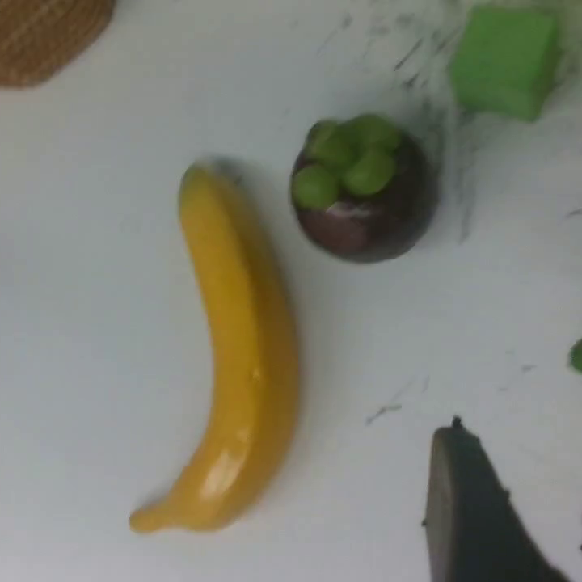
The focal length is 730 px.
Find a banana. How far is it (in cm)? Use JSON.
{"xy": [231, 467], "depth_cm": 31.9}
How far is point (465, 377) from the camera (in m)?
0.320
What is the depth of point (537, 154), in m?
0.328
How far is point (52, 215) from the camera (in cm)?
42.9
